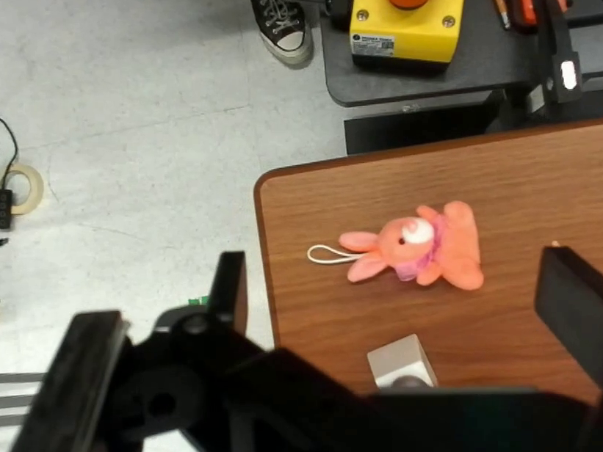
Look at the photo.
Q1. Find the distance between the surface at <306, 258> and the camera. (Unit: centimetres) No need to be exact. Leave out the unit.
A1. 37

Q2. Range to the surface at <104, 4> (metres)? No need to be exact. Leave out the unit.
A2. 1.22

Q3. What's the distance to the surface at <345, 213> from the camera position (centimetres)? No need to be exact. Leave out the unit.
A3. 37

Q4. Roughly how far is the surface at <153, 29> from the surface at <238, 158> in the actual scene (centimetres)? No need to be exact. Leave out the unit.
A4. 36

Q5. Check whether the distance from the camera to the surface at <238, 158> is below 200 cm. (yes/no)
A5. yes

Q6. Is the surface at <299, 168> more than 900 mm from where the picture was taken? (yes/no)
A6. no

